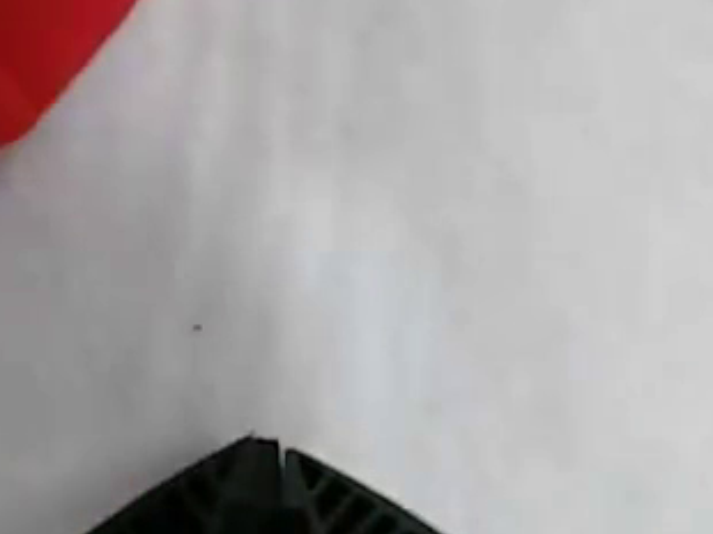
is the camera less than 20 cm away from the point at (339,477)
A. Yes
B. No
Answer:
A
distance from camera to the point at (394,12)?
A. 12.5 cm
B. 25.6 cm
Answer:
A
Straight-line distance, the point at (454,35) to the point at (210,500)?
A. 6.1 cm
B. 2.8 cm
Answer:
A
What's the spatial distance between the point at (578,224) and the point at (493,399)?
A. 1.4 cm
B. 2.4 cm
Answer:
B
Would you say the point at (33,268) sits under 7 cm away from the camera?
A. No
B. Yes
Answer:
A
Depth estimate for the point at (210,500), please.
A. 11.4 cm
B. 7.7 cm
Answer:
A
